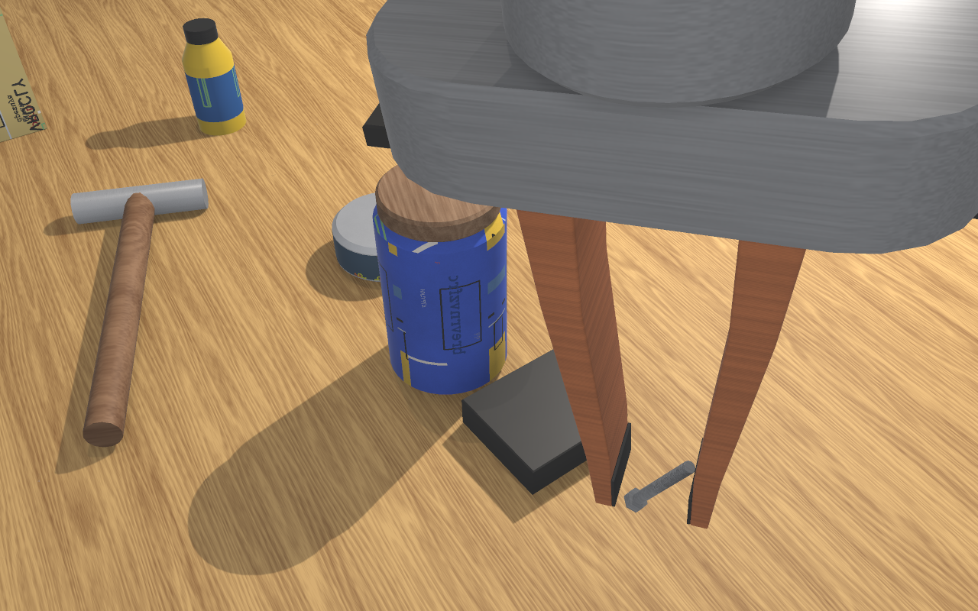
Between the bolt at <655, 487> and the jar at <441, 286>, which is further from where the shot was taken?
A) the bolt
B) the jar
B
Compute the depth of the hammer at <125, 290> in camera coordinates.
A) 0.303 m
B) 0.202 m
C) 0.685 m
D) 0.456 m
C
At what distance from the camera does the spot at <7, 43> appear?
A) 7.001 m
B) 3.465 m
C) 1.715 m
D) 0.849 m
D
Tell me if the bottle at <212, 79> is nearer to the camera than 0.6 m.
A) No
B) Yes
A
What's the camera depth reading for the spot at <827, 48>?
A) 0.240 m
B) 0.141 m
B
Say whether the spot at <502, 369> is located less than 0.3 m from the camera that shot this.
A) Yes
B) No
B
